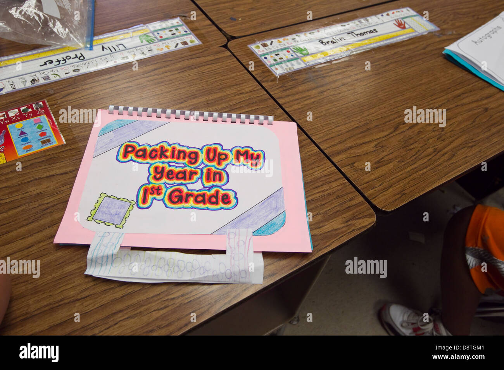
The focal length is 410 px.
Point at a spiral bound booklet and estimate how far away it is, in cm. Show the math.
Location: (189, 180)
Edges: (76, 178), (302, 184)
Size in the image = sqrt((302 - 76)**2 + (184 - 178)**2) = 226 px
Actual size ~ 30.4 cm
Depth = focal length * actual size / size in the image = 410 * 30.4 / 226 = 55.2 cm
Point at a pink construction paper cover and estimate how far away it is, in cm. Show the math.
Location: (261, 242)
Edges: (70, 198), (304, 200)
Size in the image = sqrt((304 - 70)**2 + (200 - 198)**2) = 234 px
Actual size ~ 30.0 cm
Depth = focal length * actual size / size in the image = 410 * 30.0 / 234 = 52.6 cm
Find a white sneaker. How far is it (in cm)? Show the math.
Location: (409, 321)
Edges: (379, 315), (450, 334)
Size in the image = sqrt((450 - 379)**2 + (334 - 315)**2) = 73 px
Actual size ~ 18.9 cm
Depth = focal length * actual size / size in the image = 410 * 18.9 / 73 = 106.2 cm
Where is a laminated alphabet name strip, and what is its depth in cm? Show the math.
Location: (339, 41)
Edges: (259, 57), (428, 21)
Size in the image = sqrt((428 - 259)**2 + (57 - 21)**2) = 173 px
Actual size ~ 32.7 cm
Depth = focal length * actual size / size in the image = 410 * 32.7 / 173 = 77.5 cm
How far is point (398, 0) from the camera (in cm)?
88.1
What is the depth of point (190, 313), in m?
0.464
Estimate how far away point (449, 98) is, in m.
0.705
